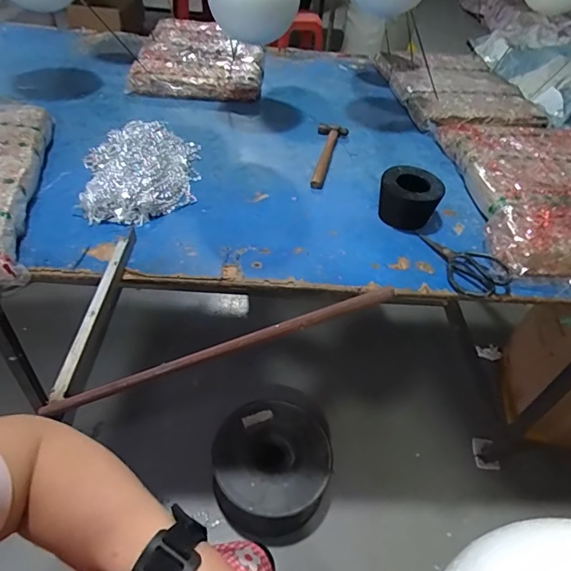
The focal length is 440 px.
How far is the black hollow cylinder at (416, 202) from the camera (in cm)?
85.3
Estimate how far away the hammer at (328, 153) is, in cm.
101.5
